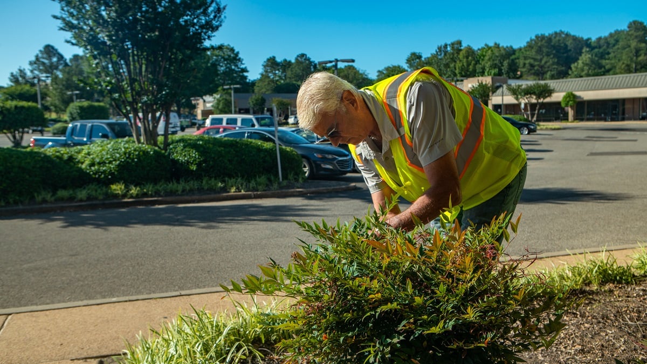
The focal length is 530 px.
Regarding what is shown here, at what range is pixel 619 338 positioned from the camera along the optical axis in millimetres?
3102

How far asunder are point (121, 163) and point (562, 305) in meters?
11.1

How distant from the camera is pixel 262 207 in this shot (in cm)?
1013

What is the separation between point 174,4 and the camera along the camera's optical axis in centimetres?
1272

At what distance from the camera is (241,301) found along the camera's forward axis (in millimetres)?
4262

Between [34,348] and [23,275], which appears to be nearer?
[34,348]

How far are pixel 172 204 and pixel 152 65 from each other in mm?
4356

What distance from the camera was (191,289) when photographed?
497 cm

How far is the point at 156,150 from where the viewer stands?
1223cm

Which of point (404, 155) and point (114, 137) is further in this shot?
point (114, 137)

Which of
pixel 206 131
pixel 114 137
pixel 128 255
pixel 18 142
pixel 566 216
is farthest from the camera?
pixel 18 142

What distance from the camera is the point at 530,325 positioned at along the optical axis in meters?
1.85

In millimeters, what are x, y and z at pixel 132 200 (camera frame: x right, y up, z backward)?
(-3862, -376, -10758)

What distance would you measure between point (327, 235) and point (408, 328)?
436 mm

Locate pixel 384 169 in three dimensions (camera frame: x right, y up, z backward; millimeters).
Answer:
(301, 60, -2615)

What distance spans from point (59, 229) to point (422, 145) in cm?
780

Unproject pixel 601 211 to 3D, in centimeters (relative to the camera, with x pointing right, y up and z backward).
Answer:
(446, -48, -854)

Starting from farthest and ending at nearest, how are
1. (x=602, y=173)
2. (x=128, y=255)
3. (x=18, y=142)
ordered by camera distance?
(x=18, y=142)
(x=602, y=173)
(x=128, y=255)

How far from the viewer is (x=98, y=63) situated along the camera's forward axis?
13.2m

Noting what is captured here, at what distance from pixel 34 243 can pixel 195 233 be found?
2.23 metres

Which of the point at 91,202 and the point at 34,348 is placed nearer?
the point at 34,348

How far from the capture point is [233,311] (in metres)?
4.16

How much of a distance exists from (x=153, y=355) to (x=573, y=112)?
65158mm
